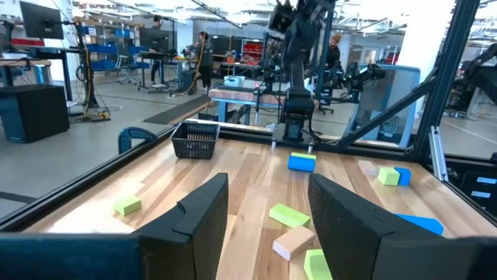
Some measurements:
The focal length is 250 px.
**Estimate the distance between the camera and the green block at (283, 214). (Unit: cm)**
41.5

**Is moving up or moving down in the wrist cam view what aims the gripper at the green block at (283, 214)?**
down

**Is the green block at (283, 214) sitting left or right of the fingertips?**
right

